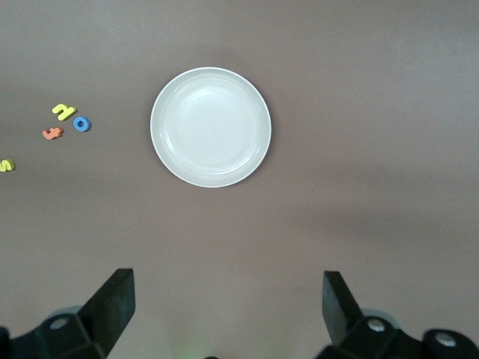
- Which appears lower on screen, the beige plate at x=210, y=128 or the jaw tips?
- The jaw tips.
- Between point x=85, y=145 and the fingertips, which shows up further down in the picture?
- The fingertips.
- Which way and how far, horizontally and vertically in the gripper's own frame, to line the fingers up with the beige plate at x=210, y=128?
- Left: 5.8 cm, up: 7.0 cm.
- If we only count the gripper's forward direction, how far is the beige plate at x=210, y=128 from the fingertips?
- 39.6 cm.
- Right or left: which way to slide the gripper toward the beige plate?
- Left.
